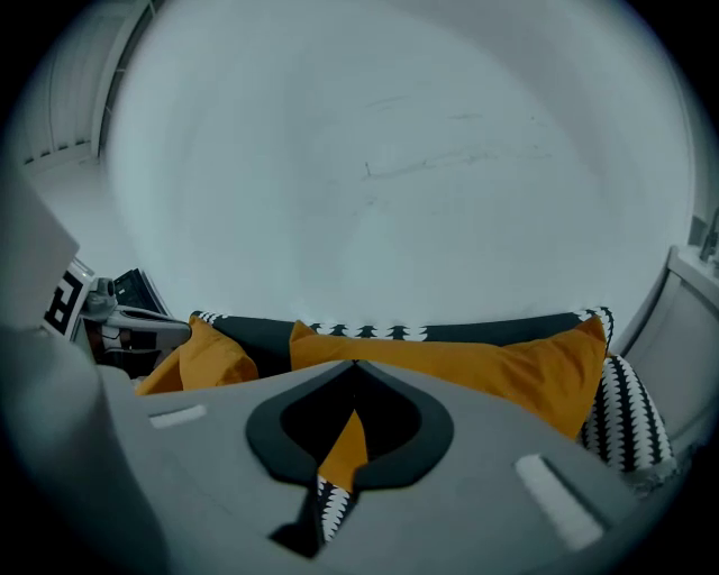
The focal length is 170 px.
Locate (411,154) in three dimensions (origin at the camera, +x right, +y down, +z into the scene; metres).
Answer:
(0.076, -0.187, 0.202)

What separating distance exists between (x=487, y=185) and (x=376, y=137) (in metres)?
0.17

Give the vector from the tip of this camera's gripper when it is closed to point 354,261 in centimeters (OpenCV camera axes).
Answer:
(0.0, -9.7, 20.3)

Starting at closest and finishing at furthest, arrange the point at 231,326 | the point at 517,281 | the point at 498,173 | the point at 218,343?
1. the point at 498,173
2. the point at 517,281
3. the point at 218,343
4. the point at 231,326

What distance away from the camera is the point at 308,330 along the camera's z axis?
0.29m

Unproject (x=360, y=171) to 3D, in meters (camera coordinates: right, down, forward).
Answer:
(0.002, -0.174, 0.232)

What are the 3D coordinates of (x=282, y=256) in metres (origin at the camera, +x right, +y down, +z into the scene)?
(-0.165, -0.062, 0.350)

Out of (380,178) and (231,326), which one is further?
(231,326)

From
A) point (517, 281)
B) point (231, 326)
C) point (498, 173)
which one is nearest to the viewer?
point (498, 173)

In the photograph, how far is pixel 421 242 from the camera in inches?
10.25

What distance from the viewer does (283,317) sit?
0.45m

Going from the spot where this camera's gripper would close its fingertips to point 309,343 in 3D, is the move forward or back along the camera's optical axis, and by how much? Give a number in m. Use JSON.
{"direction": "forward", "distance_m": 0.142}

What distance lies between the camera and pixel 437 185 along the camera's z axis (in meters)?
0.21

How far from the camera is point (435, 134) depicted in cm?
17.9

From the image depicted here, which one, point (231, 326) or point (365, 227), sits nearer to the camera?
point (365, 227)

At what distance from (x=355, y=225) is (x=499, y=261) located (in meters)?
0.25

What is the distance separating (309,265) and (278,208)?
130 mm

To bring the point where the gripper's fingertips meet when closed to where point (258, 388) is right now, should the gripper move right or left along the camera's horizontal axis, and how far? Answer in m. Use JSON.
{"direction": "left", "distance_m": 0.040}

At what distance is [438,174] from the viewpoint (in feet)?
0.68

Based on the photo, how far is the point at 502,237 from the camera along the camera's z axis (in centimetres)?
21.8

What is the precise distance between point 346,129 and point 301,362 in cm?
35.6

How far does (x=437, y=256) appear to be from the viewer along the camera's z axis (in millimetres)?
264

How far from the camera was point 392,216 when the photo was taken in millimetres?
253

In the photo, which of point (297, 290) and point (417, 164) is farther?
point (297, 290)

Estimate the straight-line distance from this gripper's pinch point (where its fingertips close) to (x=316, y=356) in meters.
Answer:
0.14

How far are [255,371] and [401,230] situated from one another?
35.9 centimetres

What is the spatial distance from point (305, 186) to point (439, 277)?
0.28 meters
